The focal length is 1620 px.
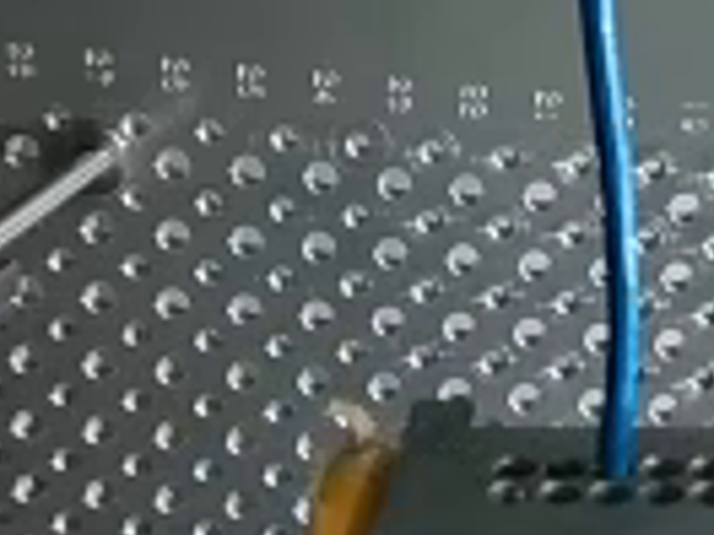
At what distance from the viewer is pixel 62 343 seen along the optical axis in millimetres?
479

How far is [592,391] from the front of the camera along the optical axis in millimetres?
459

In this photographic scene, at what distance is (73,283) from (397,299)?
0.294 ft

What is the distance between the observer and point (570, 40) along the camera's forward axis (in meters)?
0.43

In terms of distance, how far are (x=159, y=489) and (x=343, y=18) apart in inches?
5.87

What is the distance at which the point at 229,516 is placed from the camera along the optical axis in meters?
0.49

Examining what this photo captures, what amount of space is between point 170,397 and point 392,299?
7.0 cm

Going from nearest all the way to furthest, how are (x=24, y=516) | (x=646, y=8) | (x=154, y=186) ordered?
(x=646, y=8) < (x=154, y=186) < (x=24, y=516)

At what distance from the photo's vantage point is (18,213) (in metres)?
0.40

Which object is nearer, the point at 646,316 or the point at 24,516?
the point at 646,316

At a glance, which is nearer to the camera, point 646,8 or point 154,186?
point 646,8

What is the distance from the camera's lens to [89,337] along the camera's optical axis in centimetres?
47.7

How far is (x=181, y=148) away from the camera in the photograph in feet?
1.50

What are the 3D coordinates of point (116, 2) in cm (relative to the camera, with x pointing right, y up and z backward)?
(-6.2, 7.0, -44.8)

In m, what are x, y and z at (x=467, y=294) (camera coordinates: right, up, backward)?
(0.031, -0.008, -0.457)

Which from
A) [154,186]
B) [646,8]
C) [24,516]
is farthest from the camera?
[24,516]

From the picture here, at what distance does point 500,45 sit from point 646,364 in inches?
3.89

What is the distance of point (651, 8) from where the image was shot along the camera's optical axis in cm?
42.5

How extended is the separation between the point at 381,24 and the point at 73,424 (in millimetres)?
147

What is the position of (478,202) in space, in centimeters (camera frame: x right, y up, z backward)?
(3.3, 1.8, -44.8)

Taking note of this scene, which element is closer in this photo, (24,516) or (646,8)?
(646,8)

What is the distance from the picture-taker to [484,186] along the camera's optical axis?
0.45 metres
